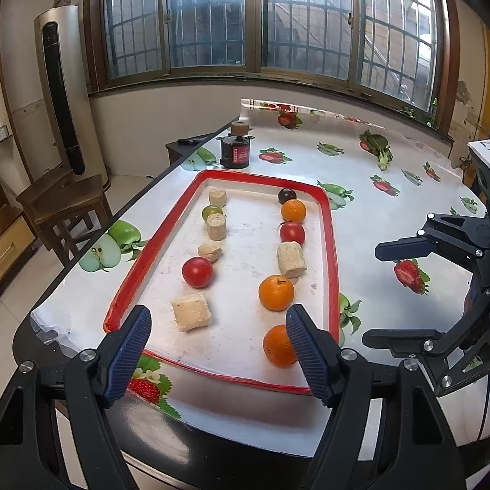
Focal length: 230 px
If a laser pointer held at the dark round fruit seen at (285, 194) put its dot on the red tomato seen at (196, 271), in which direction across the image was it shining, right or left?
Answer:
Left
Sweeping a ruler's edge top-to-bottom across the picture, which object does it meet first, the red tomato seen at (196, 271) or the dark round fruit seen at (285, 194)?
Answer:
The dark round fruit
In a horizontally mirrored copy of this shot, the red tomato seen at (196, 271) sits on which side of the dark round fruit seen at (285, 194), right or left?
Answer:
Right
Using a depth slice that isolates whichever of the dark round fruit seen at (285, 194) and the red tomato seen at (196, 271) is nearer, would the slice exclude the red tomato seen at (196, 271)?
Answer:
No
